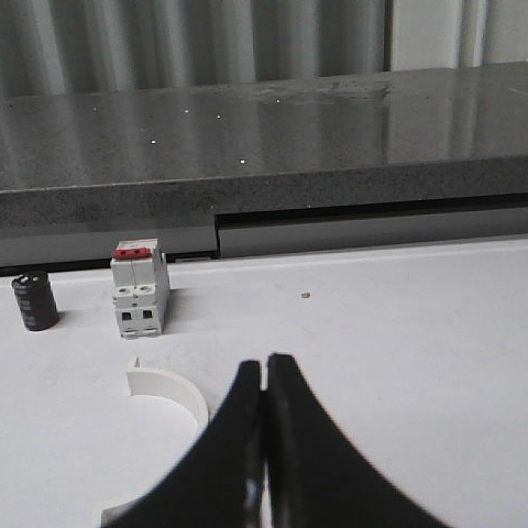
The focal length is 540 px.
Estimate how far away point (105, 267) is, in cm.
60.1
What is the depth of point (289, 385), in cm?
9.8
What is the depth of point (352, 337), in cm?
45.2
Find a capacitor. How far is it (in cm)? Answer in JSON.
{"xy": [35, 303], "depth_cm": 48.0}
